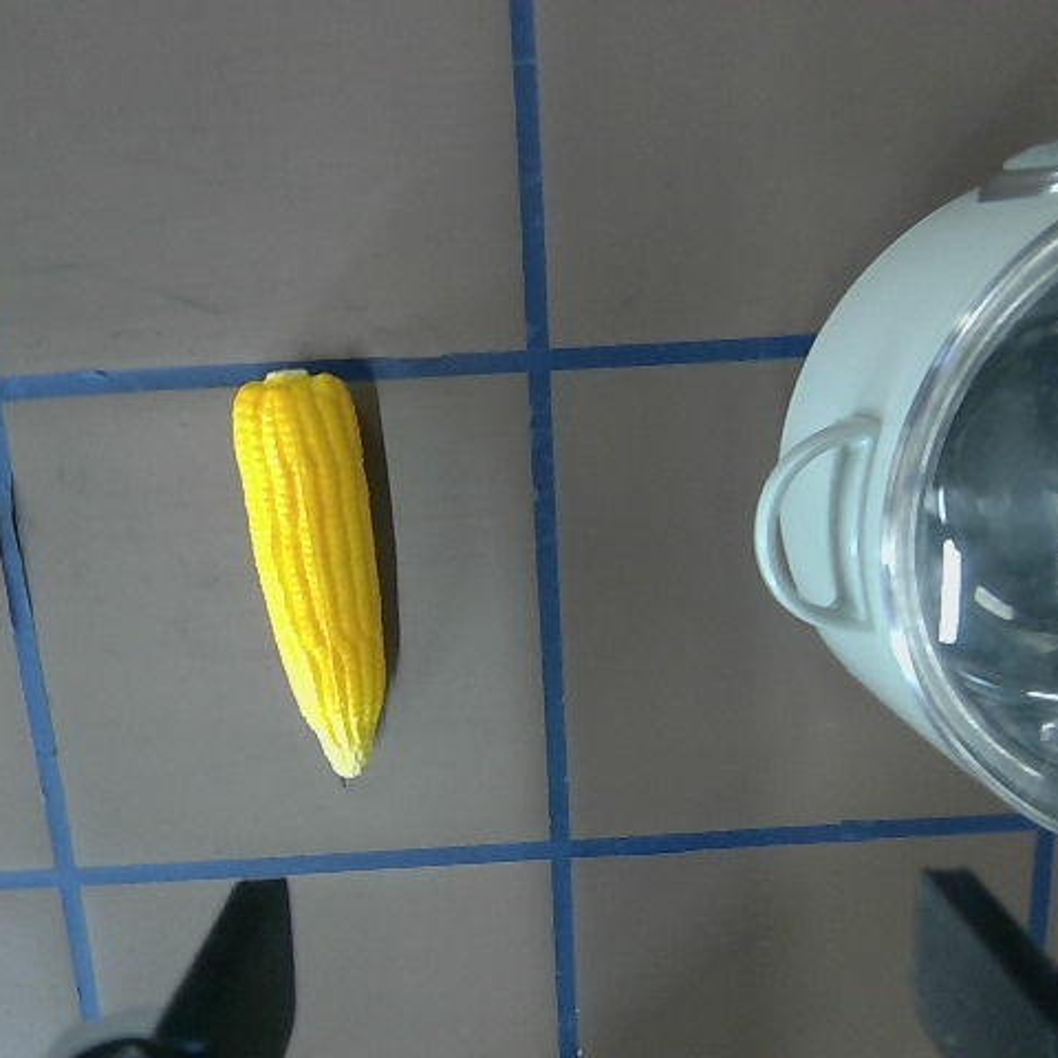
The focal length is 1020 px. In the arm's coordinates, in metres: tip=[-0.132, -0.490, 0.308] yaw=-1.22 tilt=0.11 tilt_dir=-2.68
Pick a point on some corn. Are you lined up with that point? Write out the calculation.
Corn: pixel (296, 419)
Spot straight below the gripper: (533, 514)
Offset right in the picture ≈ -0.095 m
Offset up in the picture ≈ 0.050 m
Picture right, in the arm's axes = (cos(yaw), sin(yaw)) = (cos(-1.22), sin(-1.22)) = (0.344, -0.939)
Picture up, in the arm's axes = (-sin(yaw), cos(yaw)) = (0.939, 0.344)
Move = offset right × picture right + offset up × picture up = -0.095 × (0.344, -0.939) + 0.050 × (0.939, 0.344) = (0.014, 0.106) m
Target = tip + move = (-0.132, -0.490) + (0.014, 0.106) = (-0.118, -0.384) m
Length of the move = √(0.014² + 0.106²) = 0.107 m
Lined up (within 0.02 m)? 0.107 ≥ 0.02, so no
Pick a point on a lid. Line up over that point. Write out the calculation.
Lid: pixel (1050, 497)
Spot straight below the gripper: (533, 514)
Offset right in the picture ≈ 0.211 m
Offset up in the picture ≈ 0.013 m
Picture right, in the arm's axes = (cos(yaw), sin(yaw)) = (cos(-1.22), sin(-1.22)) = (0.344, -0.939)
Picture up, in the arm's axes = (-sin(yaw), cos(yaw)) = (0.939, 0.344)
Move = offset right × picture right + offset up × picture up = 0.211 × (0.344, -0.939) + 0.013 × (0.939, 0.344) = (0.085, -0.194) m
Target = tip + move = (-0.132, -0.490) + (0.085, -0.194) = (-0.047, -0.684) m
Length of the move = √(0.085² + (-0.194)²) = 0.212 m
Lined up before moving (within 0.02 m)? 0.212 ≥ 0.02, so no
